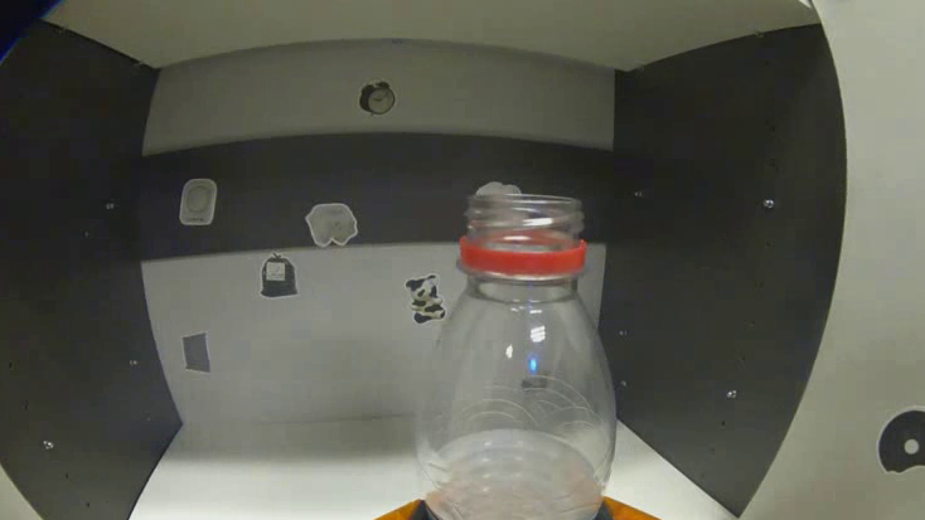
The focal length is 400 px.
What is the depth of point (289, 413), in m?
0.37
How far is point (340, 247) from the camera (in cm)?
34.3
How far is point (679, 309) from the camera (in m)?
0.33
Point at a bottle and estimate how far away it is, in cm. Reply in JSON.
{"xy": [516, 414], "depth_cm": 10.2}
